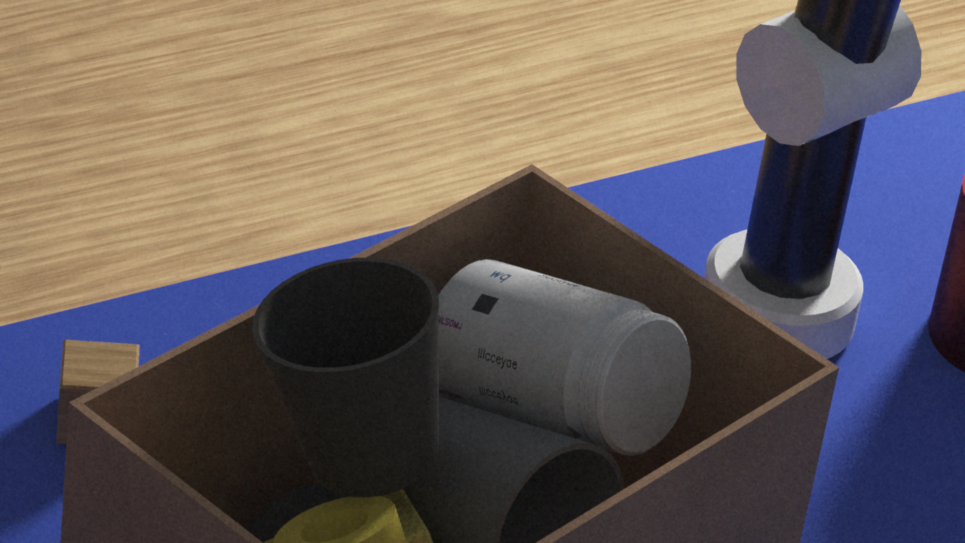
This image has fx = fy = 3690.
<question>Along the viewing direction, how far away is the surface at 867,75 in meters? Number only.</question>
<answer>1.90</answer>
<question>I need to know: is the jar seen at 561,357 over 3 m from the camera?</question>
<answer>No.</answer>
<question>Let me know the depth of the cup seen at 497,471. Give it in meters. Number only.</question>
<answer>1.69</answer>
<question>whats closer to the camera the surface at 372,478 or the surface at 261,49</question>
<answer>surface at 372,478</answer>
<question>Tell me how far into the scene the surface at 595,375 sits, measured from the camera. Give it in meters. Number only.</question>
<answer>1.70</answer>
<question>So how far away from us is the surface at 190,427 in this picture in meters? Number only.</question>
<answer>1.71</answer>
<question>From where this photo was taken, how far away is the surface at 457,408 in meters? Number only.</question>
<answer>1.75</answer>
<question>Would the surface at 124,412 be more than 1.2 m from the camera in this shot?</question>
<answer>Yes.</answer>
